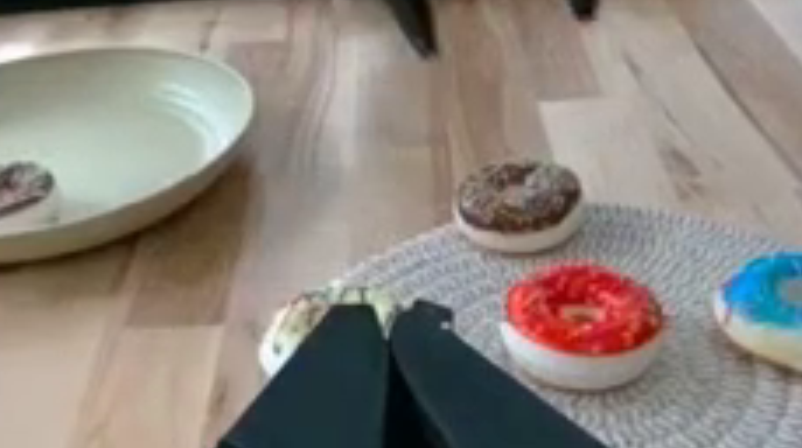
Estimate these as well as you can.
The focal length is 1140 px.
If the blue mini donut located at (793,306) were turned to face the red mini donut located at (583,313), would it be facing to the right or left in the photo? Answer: left
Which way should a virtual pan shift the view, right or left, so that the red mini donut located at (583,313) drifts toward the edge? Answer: left
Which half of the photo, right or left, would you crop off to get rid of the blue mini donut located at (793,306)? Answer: right
